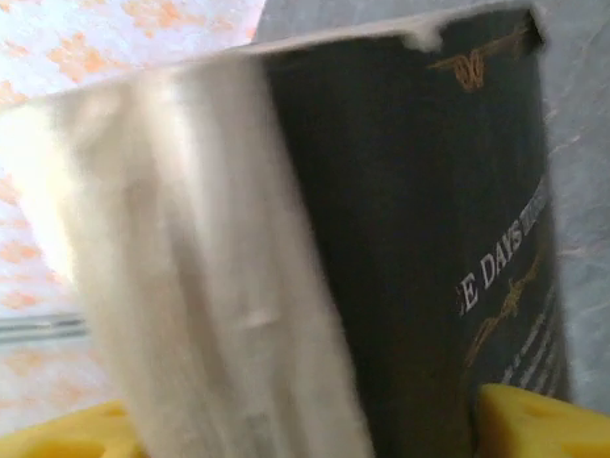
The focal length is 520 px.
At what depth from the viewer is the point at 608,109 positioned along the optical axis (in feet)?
0.633

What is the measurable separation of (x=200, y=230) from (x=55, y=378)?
38.04 inches

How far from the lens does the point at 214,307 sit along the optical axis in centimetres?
6.1

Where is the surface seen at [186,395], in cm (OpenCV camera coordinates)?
(-1.4, 2.0, 6.3)

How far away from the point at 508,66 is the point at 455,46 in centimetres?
3.0

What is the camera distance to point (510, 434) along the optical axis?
7.5cm

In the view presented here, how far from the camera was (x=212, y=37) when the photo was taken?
54.1 cm

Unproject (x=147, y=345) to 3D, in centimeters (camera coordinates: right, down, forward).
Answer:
(-1.8, 1.4, 6.2)

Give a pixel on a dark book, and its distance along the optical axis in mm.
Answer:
(435,233), 78 mm

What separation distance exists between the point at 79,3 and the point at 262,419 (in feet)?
1.693

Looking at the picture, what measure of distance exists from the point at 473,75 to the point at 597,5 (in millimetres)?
147

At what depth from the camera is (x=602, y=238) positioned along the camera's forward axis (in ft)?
0.643

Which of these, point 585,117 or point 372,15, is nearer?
point 585,117

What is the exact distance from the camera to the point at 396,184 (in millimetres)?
70

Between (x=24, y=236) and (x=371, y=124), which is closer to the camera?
(x=371, y=124)

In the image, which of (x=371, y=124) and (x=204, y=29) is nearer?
(x=371, y=124)

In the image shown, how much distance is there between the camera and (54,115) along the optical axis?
0.057 m

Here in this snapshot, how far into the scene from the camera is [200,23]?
524 millimetres
